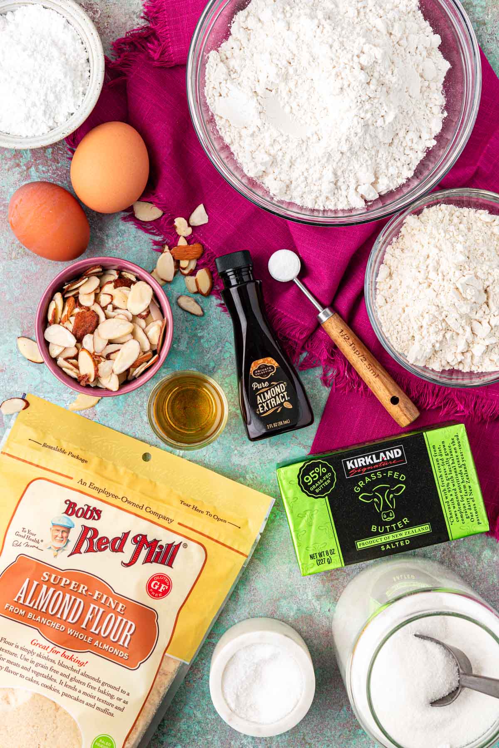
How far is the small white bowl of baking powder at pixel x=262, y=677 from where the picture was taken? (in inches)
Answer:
Its depth is about 15.2 in.
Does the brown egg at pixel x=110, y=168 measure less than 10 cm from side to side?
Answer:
Yes.
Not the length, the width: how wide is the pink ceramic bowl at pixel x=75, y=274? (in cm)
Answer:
About 8.4 cm, judging by the image.
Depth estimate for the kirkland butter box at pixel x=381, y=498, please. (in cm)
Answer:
Approximately 39.0 cm.
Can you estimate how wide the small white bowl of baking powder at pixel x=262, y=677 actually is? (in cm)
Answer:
6.2 cm
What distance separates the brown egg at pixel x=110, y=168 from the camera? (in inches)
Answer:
14.6 in, roughly.
